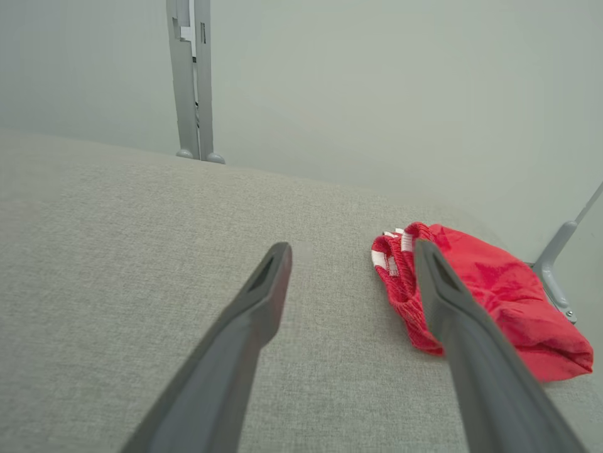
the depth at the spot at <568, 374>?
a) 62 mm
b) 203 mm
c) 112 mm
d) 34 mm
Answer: b
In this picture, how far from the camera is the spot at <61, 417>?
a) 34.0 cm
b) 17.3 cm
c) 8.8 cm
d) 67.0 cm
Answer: b
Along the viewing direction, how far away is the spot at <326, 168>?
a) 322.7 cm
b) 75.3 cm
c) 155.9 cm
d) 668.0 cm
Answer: b
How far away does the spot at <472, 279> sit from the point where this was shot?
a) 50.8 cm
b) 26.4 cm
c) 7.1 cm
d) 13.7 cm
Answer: b
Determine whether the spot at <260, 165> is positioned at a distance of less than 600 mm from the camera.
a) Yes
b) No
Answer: b
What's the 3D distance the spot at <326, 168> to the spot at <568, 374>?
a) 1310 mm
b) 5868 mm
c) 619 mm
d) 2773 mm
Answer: c
